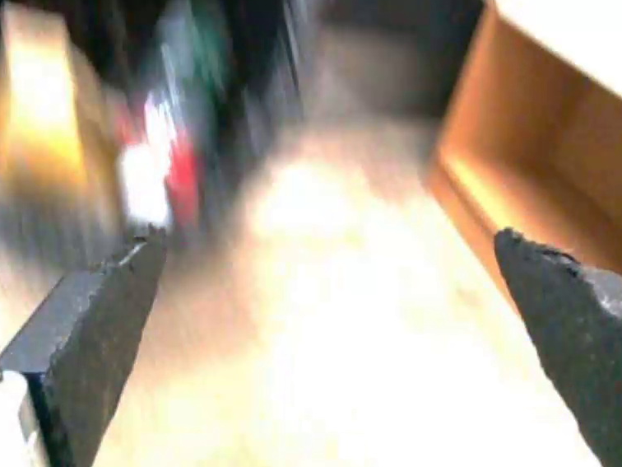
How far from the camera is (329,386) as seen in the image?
47.3 centimetres

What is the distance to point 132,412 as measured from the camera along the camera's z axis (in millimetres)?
394

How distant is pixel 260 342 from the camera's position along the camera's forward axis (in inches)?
19.12

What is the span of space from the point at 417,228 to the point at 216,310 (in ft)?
1.282

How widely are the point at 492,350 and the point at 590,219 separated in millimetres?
339

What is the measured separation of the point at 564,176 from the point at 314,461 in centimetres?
73.4

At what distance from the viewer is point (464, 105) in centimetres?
74.2

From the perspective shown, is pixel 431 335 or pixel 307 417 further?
pixel 431 335

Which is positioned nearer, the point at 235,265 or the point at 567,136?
the point at 235,265

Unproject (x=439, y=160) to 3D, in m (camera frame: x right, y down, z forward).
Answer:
(0.248, -0.106, 0.786)

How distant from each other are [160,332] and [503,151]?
0.703 metres

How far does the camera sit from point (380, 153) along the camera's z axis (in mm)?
859

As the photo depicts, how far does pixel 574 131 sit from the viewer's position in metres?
0.830

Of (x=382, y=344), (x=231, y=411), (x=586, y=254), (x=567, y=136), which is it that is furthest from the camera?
(x=567, y=136)

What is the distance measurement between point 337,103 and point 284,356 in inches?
19.98

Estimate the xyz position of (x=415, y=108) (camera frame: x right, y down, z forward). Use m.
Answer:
(0.259, -0.234, 1.014)

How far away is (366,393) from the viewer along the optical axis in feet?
1.574

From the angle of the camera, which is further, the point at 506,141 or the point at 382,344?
the point at 506,141

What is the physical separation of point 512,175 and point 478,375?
1.222 feet

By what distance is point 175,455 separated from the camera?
37.9 centimetres

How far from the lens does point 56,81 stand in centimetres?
20.8

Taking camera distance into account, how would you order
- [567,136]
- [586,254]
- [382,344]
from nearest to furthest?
[382,344] < [586,254] < [567,136]

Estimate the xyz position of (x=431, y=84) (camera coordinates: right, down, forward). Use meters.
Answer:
(0.289, -0.269, 0.980)
